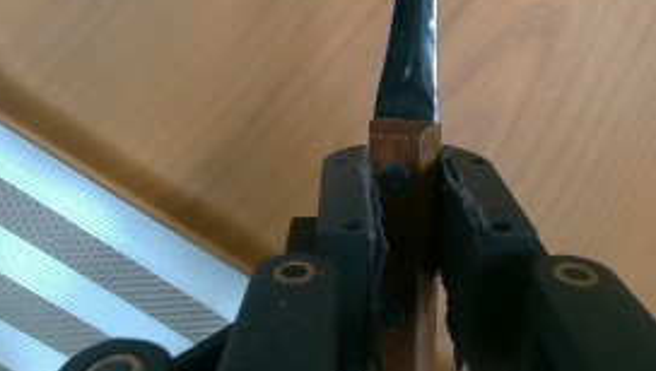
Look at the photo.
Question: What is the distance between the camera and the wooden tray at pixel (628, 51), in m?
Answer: 0.160

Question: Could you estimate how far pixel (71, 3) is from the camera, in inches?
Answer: 5.6

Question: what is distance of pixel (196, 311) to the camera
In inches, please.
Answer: 6.3

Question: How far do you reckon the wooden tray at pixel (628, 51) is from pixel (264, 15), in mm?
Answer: 115

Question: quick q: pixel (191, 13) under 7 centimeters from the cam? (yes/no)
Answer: no

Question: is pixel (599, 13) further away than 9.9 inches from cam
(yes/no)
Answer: no

